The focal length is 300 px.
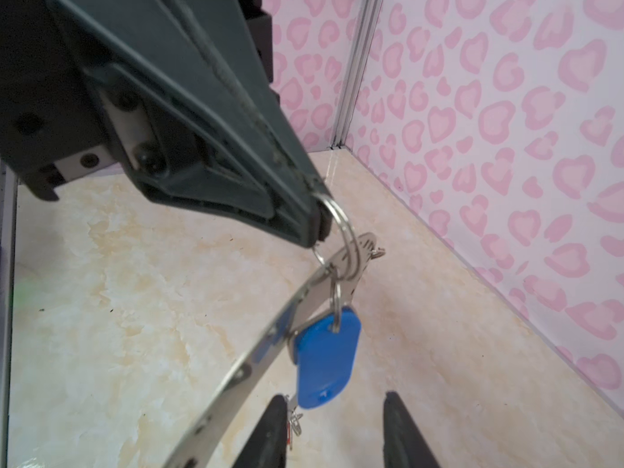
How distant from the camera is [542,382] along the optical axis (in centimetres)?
45.2

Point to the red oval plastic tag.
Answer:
(289, 426)

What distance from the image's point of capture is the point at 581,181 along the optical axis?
0.452 m

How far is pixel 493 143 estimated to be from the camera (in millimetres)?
556

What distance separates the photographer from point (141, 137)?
0.103 meters

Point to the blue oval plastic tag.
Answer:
(328, 359)

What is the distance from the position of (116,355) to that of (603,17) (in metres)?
0.781

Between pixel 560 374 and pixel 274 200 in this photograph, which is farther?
pixel 560 374

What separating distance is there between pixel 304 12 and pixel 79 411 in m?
0.769

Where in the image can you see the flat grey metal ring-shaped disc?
(228, 387)

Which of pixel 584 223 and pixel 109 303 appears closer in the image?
pixel 109 303

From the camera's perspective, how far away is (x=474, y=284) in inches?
22.92

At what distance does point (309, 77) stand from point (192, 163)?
29.94 inches

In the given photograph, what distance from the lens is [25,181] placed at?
0.350 ft

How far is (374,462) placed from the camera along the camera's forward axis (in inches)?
13.51

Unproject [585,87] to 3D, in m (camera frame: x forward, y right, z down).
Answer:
(0.429, 0.419, -0.210)

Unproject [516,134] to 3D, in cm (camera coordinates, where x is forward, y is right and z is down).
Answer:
(52.0, 37.3, -17.0)

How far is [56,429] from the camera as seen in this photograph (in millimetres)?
325

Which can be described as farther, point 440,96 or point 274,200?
point 440,96

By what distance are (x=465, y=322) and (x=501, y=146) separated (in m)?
0.316
